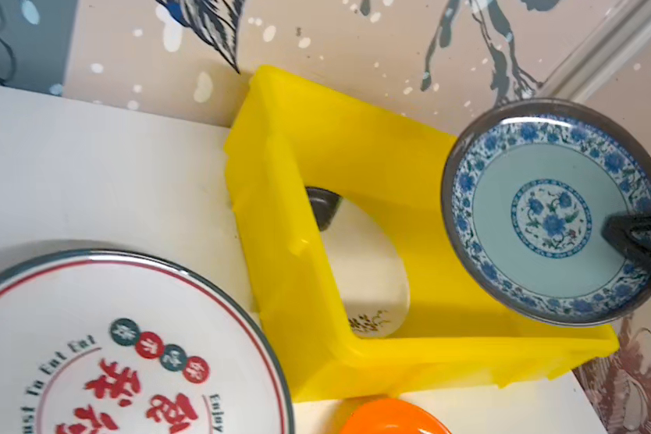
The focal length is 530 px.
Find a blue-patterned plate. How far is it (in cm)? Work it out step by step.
Position in the image: (545, 169)
Edges: (532, 317), (573, 104)
Apparent size = √((573 − 532)² + (317 − 104)²) = 217 px
Real size ≈ 14.1 cm
Distance from the camera = focal length × real size / apparent size = 530 × 14.1 / 217 = 34.4 cm
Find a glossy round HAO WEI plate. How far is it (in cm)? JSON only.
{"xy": [103, 410], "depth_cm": 30.2}
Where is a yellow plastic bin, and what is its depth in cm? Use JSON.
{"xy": [311, 136], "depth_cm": 48.2}
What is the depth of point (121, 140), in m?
0.42
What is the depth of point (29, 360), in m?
0.29
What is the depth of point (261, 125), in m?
0.40
